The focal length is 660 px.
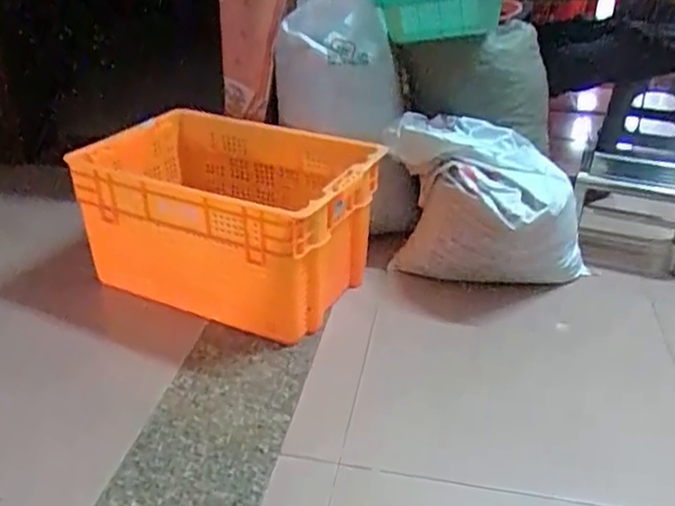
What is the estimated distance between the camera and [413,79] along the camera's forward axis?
1.601 meters

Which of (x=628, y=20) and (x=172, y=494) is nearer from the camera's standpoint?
(x=172, y=494)

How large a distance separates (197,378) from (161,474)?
0.236m

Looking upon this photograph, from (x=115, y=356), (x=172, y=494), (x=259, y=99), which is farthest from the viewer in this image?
(x=259, y=99)

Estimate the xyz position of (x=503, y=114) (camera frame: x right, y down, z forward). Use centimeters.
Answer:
(43.4, -36.2, 172.1)

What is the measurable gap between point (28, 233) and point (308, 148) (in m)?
0.820

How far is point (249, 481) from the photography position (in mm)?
1058

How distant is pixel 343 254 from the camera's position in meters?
1.393

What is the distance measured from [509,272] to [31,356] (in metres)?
1.118

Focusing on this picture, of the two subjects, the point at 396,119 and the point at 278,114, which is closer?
the point at 396,119

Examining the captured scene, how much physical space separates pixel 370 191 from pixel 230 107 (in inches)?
22.34

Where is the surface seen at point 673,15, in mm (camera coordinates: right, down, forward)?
(1185, -839, 2319)

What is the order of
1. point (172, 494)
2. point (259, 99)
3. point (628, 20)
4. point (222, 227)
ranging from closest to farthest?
point (172, 494), point (222, 227), point (259, 99), point (628, 20)

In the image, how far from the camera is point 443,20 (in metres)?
1.586

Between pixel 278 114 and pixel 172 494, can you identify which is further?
pixel 278 114

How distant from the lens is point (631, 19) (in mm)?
2452

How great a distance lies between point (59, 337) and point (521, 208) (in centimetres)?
107.8

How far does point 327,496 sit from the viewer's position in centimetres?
103.7

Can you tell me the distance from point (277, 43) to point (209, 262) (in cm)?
57.1

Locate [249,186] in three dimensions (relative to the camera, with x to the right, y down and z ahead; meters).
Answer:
(-0.221, -0.169, 1.664)

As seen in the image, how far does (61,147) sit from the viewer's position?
1979mm

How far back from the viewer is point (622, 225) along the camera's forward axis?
1.895 meters

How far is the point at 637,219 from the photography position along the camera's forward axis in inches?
73.68
